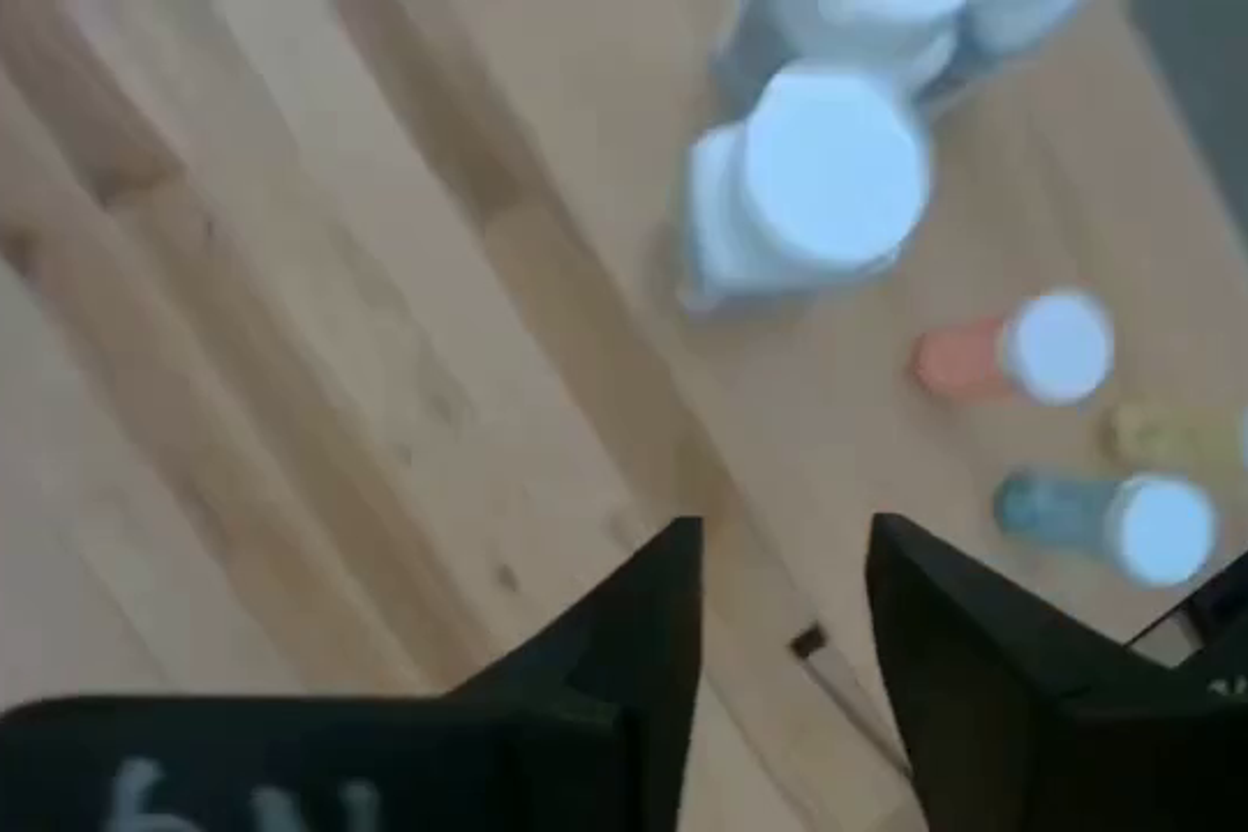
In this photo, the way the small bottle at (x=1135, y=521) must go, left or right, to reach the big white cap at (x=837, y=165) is left.
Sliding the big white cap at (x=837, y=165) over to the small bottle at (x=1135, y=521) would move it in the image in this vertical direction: down.
